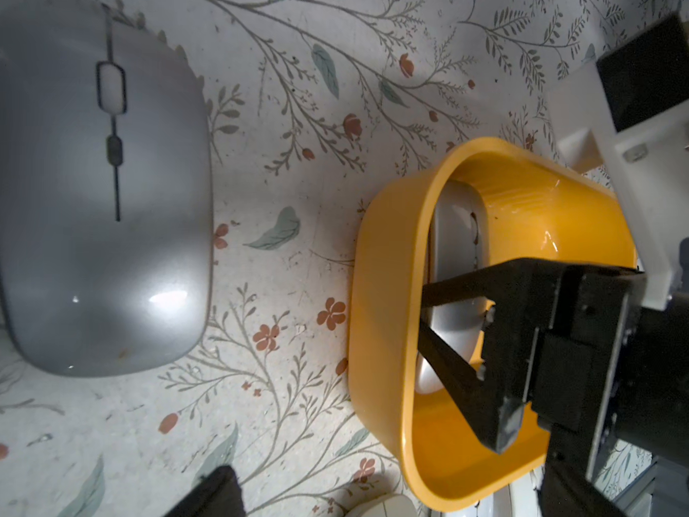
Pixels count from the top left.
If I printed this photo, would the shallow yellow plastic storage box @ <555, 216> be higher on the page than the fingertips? Yes.
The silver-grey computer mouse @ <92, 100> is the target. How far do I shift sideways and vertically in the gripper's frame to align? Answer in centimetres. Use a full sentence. The in-plane displacement from the gripper axis to the silver-grey computer mouse @ <92, 100> amounts to 8.9 centimetres left and 8.8 centimetres up.
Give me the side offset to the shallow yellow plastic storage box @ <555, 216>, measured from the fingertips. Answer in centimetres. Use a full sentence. I need to move sideways to line up with the shallow yellow plastic storage box @ <555, 216>, and the move is 13.5 centimetres right.
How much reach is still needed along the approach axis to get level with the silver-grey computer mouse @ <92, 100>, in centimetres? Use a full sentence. Only counting the approach direction, the silver-grey computer mouse @ <92, 100> is forward of the fingertip plane by 5.4 centimetres.
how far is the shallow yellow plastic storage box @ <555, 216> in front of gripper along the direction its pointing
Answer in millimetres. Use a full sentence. The forward offset of the shallow yellow plastic storage box @ <555, 216> from the gripper's fingertips along the gripper's pointing direction is 210 millimetres.
